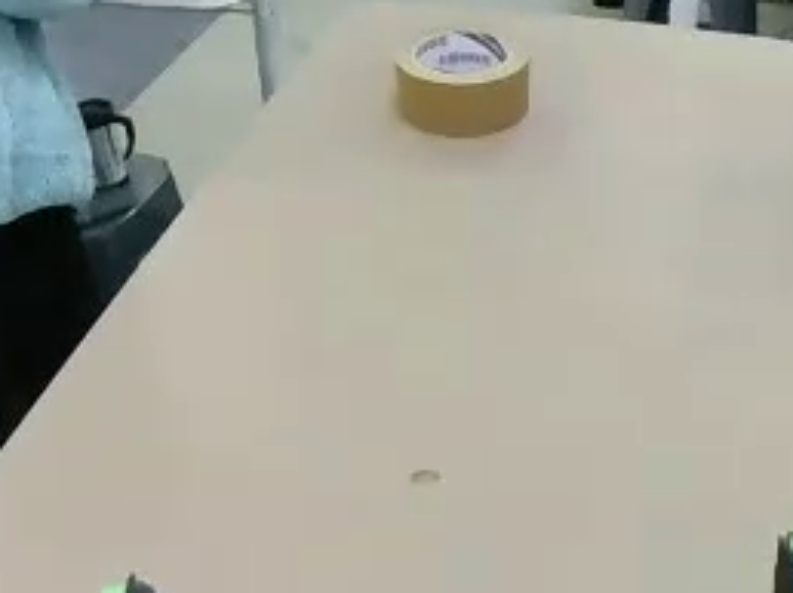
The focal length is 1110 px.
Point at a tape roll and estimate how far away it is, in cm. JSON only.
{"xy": [462, 78], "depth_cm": 85.6}
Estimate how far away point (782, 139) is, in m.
0.849
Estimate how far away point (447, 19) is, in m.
1.029
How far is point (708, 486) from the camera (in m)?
0.574
